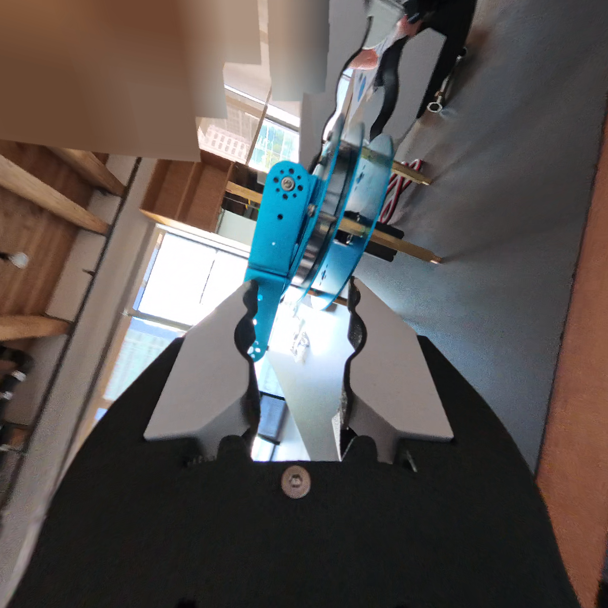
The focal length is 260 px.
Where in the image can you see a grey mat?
(493,230)

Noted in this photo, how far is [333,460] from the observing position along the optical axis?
0.182 m

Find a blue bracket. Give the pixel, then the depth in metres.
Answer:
(283, 210), 0.139 metres

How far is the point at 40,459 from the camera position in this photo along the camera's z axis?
9.262 ft

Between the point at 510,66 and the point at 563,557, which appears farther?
the point at 510,66

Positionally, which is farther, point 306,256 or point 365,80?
point 365,80

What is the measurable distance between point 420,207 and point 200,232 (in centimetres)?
333.0

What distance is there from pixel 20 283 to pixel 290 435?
9.739 feet

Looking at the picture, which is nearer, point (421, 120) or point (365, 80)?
point (421, 120)

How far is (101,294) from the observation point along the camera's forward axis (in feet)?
9.890

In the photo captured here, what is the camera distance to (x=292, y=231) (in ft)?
0.460

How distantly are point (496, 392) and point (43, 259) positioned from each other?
3797mm

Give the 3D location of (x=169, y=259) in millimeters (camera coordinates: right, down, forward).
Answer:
(-1822, -603, 3458)

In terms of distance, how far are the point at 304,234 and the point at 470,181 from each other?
0.298 feet

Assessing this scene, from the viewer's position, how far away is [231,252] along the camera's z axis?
142.93 inches

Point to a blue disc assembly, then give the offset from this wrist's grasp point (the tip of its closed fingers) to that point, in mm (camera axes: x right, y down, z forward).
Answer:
(332, 263), offset (16, -8, -14)

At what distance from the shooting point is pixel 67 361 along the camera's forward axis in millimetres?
2909

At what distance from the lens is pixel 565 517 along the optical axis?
6.9 cm

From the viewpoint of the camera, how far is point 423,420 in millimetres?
65

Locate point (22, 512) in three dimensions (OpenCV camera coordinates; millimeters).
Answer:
(-3055, 2261, 2770)
